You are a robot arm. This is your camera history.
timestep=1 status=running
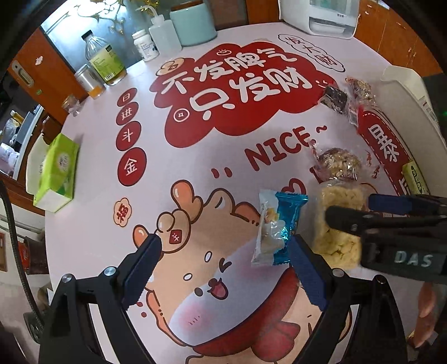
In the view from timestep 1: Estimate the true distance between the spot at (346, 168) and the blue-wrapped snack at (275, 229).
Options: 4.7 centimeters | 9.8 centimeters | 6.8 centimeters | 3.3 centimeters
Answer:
9.8 centimeters
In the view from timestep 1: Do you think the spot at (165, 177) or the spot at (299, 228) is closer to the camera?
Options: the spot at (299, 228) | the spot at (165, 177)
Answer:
the spot at (299, 228)
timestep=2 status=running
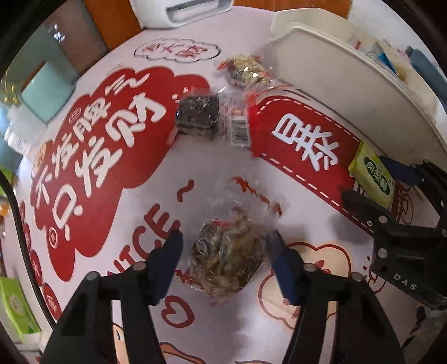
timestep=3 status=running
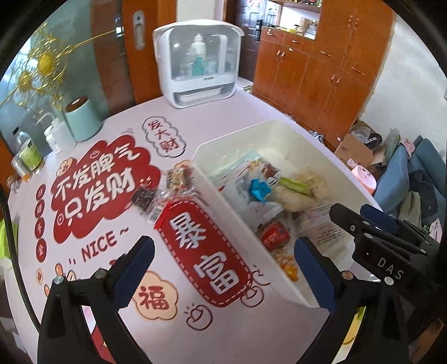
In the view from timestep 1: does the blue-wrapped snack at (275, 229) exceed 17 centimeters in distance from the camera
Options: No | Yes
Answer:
No
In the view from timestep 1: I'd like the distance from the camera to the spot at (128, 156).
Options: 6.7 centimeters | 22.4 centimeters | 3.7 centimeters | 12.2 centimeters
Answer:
22.4 centimeters
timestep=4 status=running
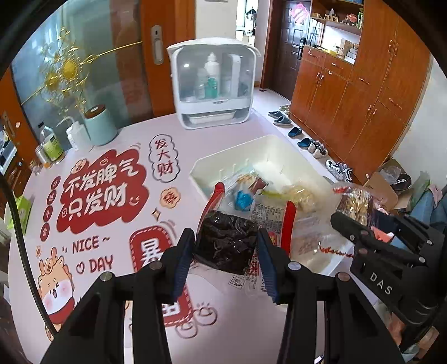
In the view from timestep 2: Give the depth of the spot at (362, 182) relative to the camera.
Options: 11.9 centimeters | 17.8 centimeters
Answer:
11.9 centimeters
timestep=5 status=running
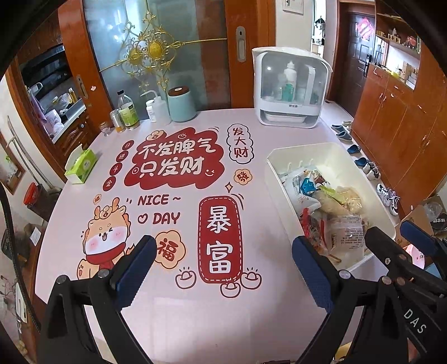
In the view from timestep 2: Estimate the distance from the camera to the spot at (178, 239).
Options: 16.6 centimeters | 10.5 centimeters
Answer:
10.5 centimeters
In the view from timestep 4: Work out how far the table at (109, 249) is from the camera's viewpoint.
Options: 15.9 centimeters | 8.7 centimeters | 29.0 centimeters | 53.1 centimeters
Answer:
29.0 centimeters
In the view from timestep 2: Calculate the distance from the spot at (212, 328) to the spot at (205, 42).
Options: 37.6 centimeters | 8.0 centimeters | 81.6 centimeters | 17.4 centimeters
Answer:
37.6 centimeters
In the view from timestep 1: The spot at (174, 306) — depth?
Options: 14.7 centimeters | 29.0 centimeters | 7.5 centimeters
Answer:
14.7 centimeters
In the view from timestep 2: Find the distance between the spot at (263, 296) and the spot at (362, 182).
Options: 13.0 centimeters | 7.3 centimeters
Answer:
13.0 centimeters
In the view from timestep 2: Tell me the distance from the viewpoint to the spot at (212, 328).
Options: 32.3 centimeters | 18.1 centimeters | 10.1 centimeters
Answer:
10.1 centimeters
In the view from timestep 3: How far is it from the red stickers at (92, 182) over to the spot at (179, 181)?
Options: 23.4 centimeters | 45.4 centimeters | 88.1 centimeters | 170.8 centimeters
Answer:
23.4 centimeters
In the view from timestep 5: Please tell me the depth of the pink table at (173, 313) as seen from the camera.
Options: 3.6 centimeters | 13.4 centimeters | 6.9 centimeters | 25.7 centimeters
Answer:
25.7 centimeters
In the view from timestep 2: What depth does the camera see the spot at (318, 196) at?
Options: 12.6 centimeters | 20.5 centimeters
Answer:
12.6 centimeters
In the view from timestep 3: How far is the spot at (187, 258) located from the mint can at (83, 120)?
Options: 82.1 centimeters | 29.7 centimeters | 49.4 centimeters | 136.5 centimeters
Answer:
49.4 centimeters
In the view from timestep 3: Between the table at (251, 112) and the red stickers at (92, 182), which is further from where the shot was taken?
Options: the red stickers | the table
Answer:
the table
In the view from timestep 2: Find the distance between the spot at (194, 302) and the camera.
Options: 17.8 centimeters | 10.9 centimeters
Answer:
10.9 centimeters
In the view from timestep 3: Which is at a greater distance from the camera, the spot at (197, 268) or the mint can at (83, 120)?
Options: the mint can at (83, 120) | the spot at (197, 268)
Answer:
the mint can at (83, 120)
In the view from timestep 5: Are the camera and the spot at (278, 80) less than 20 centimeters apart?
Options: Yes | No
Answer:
No
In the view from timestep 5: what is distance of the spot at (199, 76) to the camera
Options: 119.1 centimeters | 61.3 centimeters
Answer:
61.3 centimeters
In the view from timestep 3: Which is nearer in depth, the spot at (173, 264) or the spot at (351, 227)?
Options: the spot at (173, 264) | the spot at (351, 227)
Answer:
the spot at (351, 227)
